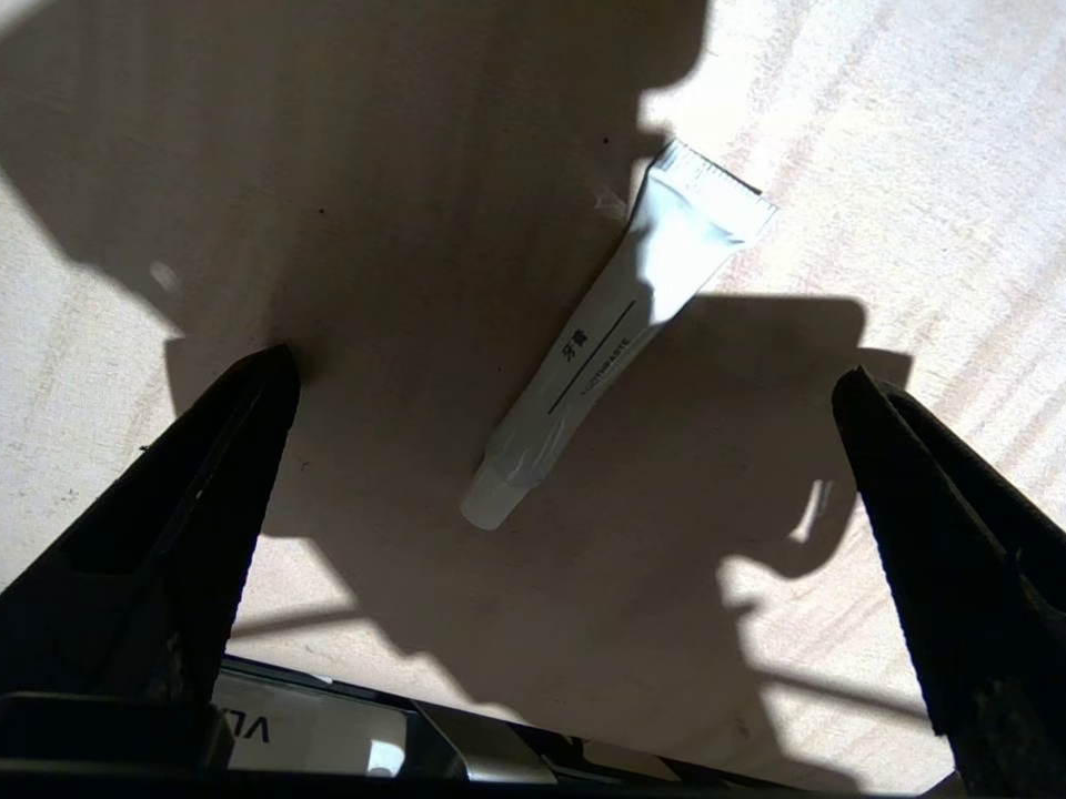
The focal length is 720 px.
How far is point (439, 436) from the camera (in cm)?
12.9
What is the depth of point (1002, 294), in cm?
11.5
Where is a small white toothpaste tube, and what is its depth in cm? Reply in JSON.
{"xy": [611, 344], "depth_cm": 11.6}
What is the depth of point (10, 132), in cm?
10.1
